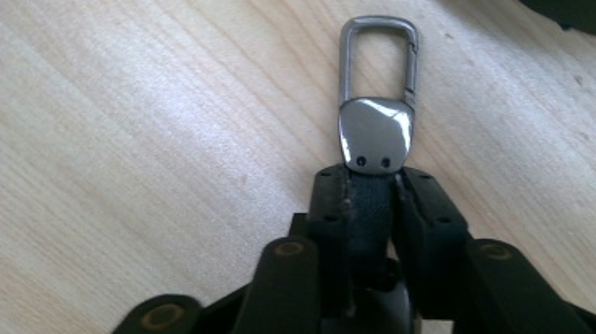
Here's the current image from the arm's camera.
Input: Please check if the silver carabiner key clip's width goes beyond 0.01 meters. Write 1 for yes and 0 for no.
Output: 1
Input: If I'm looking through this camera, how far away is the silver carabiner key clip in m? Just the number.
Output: 0.082
